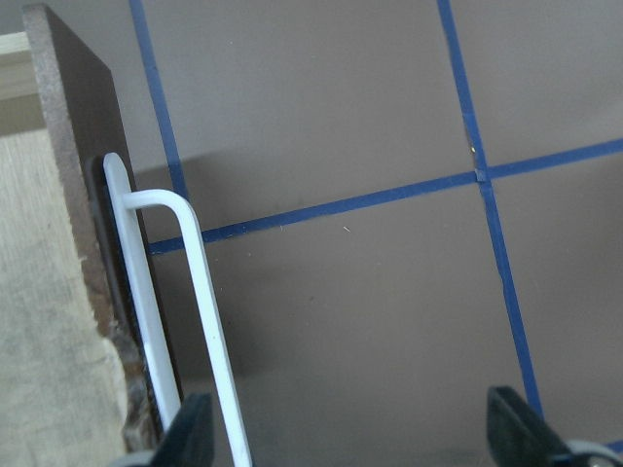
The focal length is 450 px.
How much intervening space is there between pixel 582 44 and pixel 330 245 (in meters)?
0.262

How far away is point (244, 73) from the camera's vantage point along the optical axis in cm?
36.3

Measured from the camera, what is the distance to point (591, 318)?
36.7 centimetres

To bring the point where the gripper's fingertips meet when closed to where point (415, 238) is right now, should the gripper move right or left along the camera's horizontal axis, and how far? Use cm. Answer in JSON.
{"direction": "right", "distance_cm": 6.9}

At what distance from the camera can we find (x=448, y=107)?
36.4 centimetres

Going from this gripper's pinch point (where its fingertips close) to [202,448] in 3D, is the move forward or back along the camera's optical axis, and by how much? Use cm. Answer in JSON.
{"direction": "back", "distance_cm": 2.8}

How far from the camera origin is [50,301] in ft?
0.815

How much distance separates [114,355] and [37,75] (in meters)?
0.125

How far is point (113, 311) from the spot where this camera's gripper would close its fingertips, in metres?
0.104

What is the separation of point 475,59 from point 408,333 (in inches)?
8.98

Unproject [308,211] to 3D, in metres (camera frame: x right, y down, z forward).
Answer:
(-0.008, -0.015, 0.365)

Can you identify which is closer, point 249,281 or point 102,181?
point 102,181

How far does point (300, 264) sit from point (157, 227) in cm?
12.0

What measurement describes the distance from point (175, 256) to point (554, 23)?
1.181 ft

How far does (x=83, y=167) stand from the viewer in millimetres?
193

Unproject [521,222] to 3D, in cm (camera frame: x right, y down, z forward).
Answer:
(16.6, -0.7, 36.5)

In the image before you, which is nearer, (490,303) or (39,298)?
(39,298)

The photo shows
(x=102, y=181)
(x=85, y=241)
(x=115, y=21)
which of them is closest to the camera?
(x=85, y=241)

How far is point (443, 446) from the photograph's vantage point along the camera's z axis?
368mm

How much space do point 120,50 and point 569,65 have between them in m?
0.364

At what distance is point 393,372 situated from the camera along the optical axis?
367mm

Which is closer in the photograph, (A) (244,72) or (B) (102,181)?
(B) (102,181)

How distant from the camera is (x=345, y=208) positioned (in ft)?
1.198

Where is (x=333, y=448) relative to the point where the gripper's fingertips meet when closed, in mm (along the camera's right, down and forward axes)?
(2, 118, 209)

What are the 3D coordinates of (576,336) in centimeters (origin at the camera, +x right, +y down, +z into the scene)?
(21.2, 8.6, 36.7)

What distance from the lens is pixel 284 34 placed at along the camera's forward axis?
1.187 ft

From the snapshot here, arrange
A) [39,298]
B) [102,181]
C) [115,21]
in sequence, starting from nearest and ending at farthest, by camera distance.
[102,181], [39,298], [115,21]
